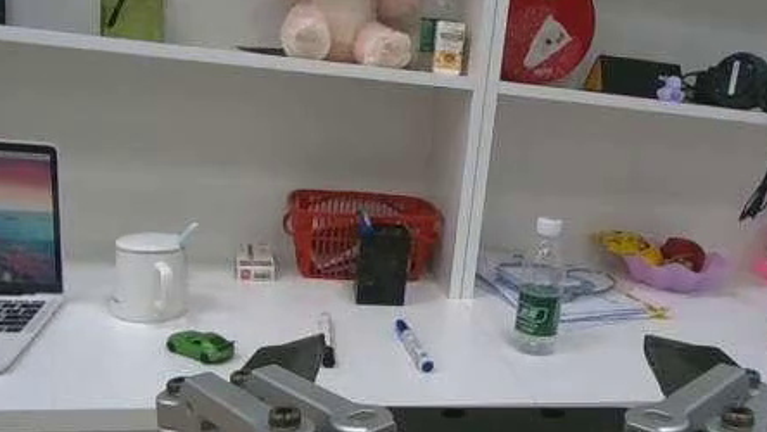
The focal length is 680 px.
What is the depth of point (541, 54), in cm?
119.4
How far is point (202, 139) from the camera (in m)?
1.157
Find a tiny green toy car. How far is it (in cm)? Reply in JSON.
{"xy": [209, 348], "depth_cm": 75.4}
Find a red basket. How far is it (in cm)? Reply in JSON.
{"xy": [320, 218], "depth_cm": 103.8}
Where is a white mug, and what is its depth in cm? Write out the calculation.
Position in the image: (152, 273)
Edge pixels: (148, 234), (148, 322)
Apparent span = 322 − 234 = 88 px
True span ≈ 11.1 cm
Distance = focal length × true span ÷ apparent span = 680 × 11.1 ÷ 88 = 85.8 cm
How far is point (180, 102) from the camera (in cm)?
113.6
